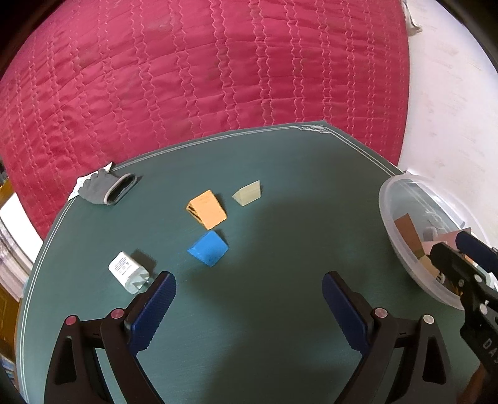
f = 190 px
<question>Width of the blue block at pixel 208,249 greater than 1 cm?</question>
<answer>yes</answer>
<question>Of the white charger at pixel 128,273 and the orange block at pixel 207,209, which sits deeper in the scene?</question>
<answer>I think the orange block.</answer>
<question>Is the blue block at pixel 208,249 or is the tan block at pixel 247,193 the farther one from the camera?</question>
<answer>The tan block is farther.</answer>
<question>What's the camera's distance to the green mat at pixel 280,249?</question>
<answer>19.5 cm from the camera.</answer>
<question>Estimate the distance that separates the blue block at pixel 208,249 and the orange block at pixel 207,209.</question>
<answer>Somewhere around 5.7 cm.</answer>
